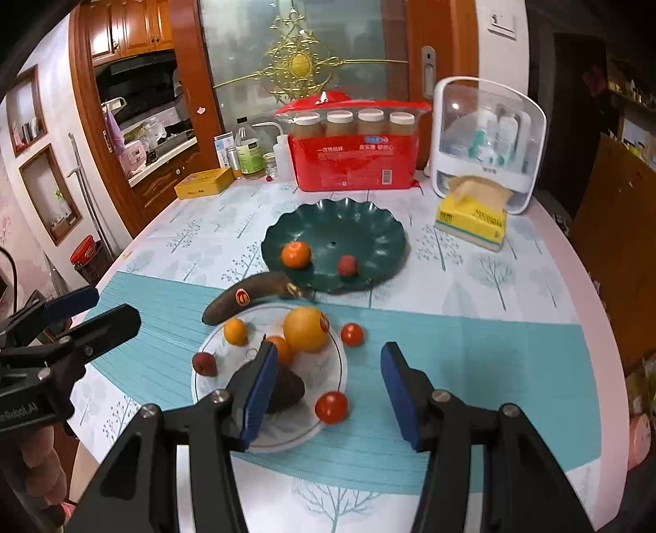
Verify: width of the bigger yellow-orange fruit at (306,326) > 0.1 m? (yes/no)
no
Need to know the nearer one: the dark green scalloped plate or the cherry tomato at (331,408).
I'd say the cherry tomato.
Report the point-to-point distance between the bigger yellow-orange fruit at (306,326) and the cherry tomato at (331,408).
Just about 0.094 m.
